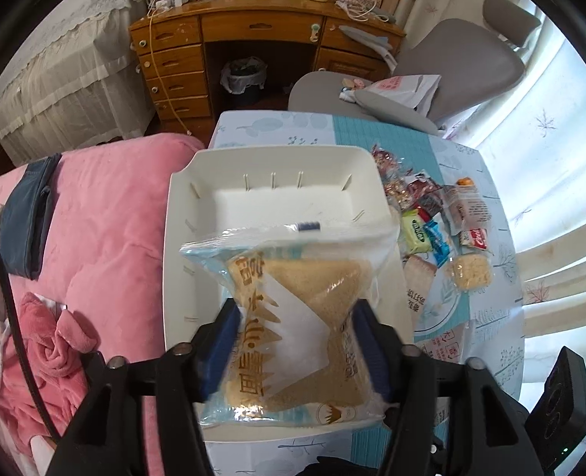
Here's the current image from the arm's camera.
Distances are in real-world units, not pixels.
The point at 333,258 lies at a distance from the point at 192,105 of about 1.282 m.
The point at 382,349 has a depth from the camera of 0.077 m.
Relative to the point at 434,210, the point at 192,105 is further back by 0.679 m.
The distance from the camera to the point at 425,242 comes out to 0.329 m.
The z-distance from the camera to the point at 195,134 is 1.194 m.
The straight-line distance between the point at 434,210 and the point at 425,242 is 0.070 m.
